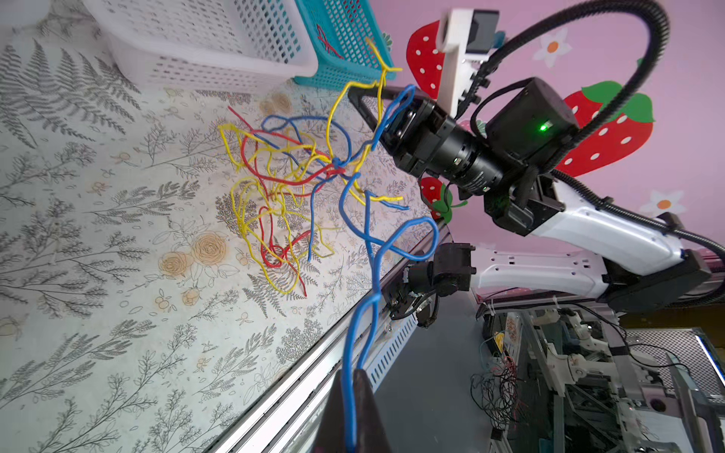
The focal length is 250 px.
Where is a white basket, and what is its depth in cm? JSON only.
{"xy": [232, 36], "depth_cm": 41.5}
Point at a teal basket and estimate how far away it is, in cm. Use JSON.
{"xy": [341, 22], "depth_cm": 61.3}
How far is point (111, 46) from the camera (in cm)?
26.0
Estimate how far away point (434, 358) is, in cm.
57.7
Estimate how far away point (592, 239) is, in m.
0.333
